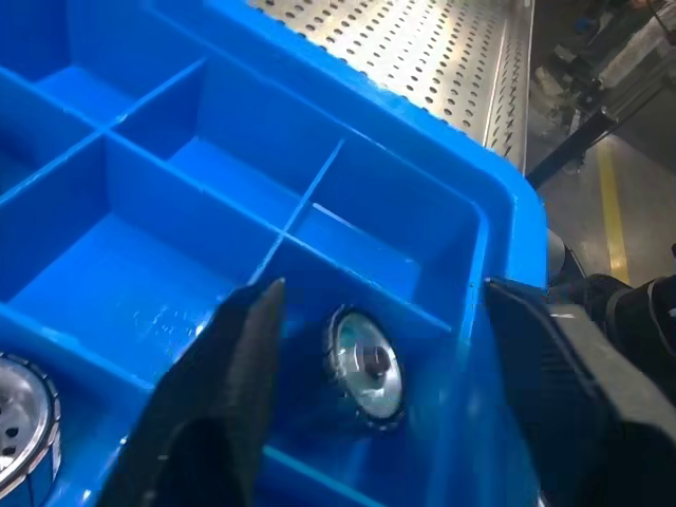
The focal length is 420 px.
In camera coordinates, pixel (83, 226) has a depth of 12.5 cm.
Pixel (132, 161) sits 11.4 cm from the camera.
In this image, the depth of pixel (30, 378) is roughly 8.6 cm.
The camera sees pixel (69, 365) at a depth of 8.8 cm.
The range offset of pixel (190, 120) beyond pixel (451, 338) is 3.4 cm.
